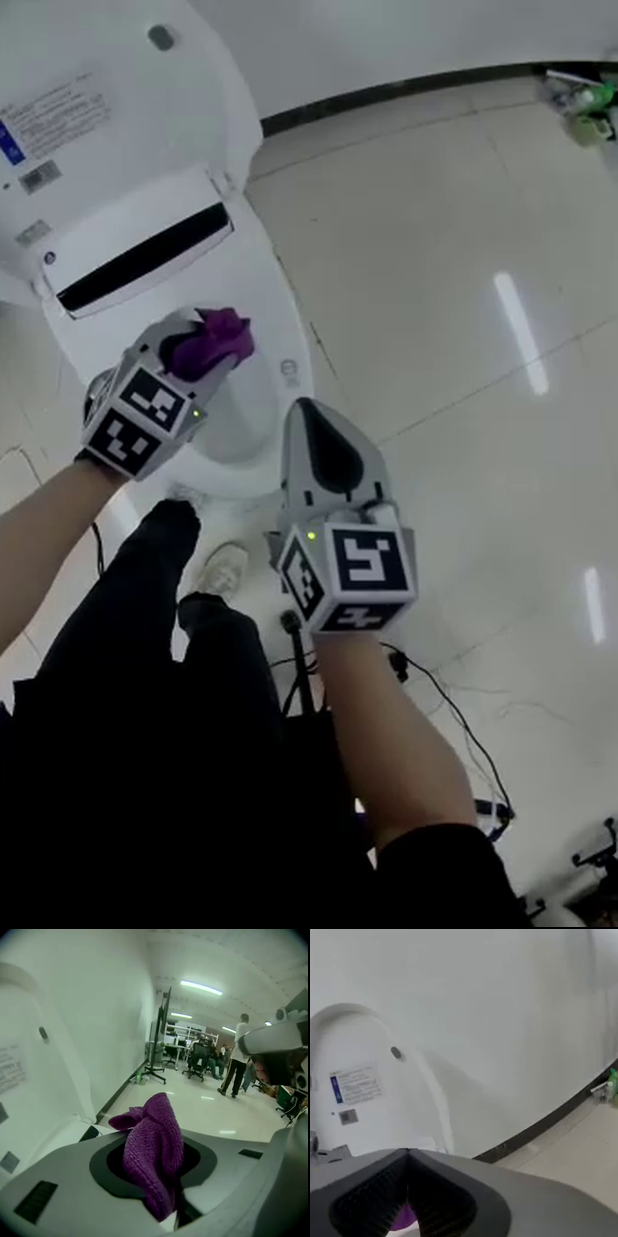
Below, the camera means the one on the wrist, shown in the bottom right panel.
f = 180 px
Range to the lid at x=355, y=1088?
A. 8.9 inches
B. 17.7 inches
B.
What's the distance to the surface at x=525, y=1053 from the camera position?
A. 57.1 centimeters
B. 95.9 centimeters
B.
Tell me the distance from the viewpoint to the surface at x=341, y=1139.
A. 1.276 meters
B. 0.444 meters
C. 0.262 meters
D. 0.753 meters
B.
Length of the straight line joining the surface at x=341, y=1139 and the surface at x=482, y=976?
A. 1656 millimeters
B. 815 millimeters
B.
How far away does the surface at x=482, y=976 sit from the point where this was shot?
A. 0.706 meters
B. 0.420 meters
A.
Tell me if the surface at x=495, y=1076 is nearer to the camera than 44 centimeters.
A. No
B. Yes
A.
